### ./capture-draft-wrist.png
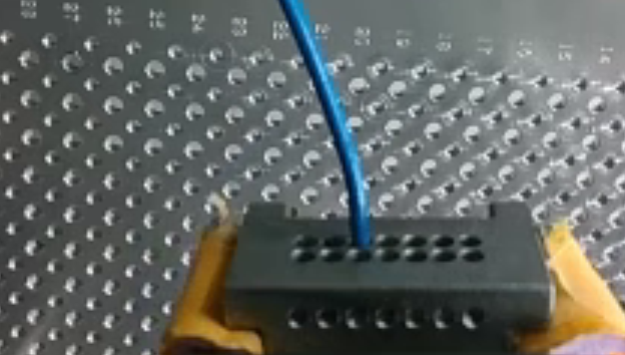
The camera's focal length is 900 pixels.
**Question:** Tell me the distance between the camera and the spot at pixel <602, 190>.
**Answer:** Around 18.0 inches.

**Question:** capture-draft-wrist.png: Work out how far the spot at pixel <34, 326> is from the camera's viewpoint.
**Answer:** Estimated at 19.7 inches.

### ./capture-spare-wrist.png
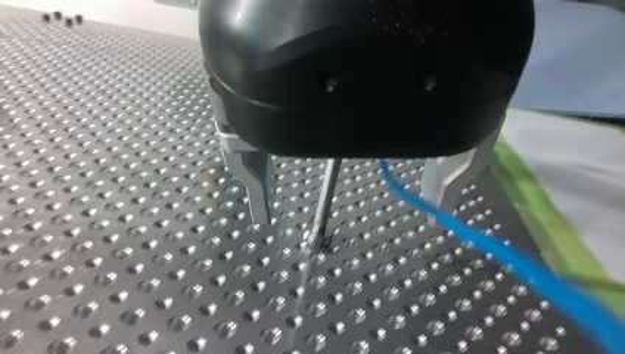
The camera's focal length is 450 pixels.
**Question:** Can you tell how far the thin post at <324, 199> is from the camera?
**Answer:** Roughly 10.0 inches.

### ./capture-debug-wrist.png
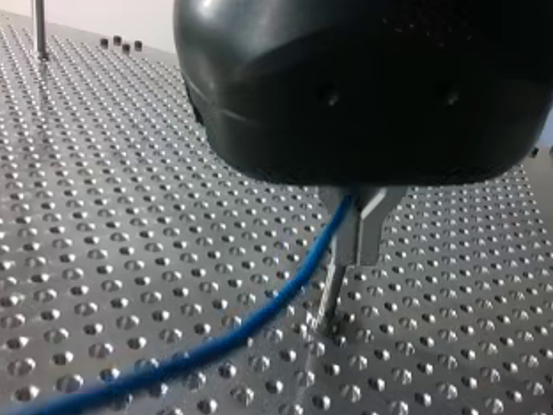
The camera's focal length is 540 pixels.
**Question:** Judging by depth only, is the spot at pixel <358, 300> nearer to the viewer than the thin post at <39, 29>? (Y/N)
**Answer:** Y

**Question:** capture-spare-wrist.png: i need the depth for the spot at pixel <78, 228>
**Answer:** The depth is 9.4 inches.

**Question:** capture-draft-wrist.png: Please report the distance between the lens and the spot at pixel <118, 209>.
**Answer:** That's 18.7 inches.

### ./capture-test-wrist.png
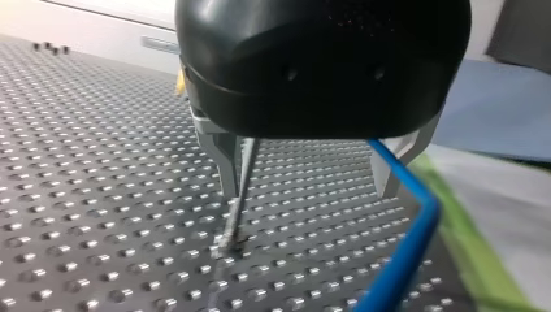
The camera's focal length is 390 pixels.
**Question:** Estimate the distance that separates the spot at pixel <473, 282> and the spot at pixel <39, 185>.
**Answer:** 11.2 inches or so.

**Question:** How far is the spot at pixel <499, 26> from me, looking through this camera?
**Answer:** The spot at pixel <499, 26> sits about 46.4 inches away.

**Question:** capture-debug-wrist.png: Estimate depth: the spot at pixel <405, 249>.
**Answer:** Maybe 13.3 inches.

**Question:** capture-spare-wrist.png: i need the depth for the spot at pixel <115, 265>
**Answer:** Depth: 8.7 inches.

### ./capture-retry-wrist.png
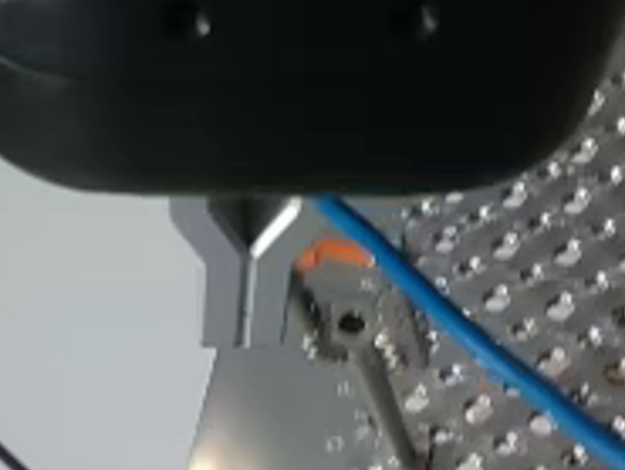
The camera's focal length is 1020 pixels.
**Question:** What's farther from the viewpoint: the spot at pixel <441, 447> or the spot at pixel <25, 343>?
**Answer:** The spot at pixel <25, 343> sits farther back.

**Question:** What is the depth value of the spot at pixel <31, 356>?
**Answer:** The spot at pixel <31, 356> sits about 42.7 inches away.

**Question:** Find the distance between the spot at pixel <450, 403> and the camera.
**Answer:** Its depth is about 13.7 inches.

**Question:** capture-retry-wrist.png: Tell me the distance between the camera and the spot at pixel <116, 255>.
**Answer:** Roughly 44.2 inches from the viewpoint.

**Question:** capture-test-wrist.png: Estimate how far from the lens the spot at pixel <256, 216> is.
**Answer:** Somewhere near 10.7 inches.

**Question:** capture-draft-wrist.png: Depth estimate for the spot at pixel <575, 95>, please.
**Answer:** Somewhere near 17.3 inches.

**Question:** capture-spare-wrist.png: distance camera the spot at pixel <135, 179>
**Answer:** 11.5 inches or so.

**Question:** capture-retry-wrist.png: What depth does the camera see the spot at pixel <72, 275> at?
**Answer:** The spot at pixel <72, 275> sits about 44.2 inches away.

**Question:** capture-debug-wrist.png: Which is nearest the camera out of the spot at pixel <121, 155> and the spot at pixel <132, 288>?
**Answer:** Pretty sure it's the spot at pixel <132, 288>.

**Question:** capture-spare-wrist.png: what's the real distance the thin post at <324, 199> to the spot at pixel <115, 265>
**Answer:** 4.5 inches

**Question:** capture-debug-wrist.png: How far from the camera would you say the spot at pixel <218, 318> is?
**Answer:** Close to 9.8 inches.

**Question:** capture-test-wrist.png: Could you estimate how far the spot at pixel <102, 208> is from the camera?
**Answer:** 9.4 inches from the camera.

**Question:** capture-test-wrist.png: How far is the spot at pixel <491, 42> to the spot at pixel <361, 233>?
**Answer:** roughly 46.1 inches

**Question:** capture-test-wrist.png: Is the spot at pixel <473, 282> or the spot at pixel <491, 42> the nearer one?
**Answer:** Looks like the spot at pixel <473, 282>.

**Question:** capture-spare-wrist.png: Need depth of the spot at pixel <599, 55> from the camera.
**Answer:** It's 33.3 inches away.

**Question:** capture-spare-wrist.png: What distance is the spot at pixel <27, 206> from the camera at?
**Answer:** Maybe 9.7 inches.

